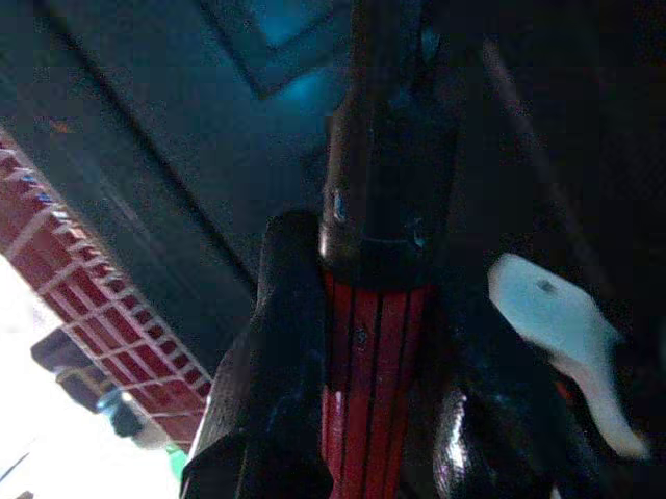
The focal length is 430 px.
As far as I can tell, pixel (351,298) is 7.4cm from the camera.
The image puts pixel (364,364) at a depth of 7.8cm.
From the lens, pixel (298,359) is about 6.3cm away.
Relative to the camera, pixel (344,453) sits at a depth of 8.8cm.
